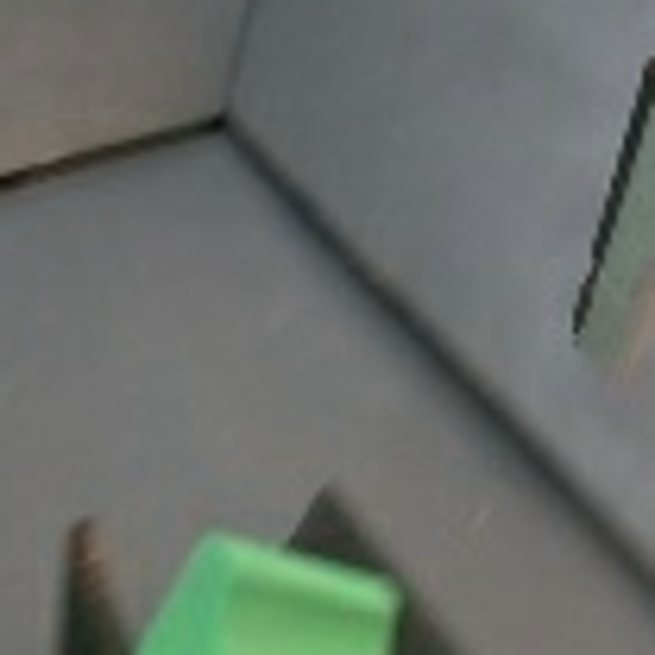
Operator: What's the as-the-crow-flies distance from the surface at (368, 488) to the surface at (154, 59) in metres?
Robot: The surface at (368, 488) and the surface at (154, 59) sit about 0.212 metres from each other.
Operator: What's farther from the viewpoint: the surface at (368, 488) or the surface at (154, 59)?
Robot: Of the surface at (368, 488) and the surface at (154, 59), the more distant from the viewpoint is the surface at (154, 59).
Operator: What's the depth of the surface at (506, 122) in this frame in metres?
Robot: Looking through the camera, the surface at (506, 122) is about 0.470 metres away.
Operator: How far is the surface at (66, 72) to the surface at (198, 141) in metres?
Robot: The segment joining the surface at (66, 72) and the surface at (198, 141) has a length of 0.080 metres.
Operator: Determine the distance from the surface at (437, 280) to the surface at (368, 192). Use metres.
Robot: Measured in 3D, the distance from the surface at (437, 280) to the surface at (368, 192) is 0.052 metres.
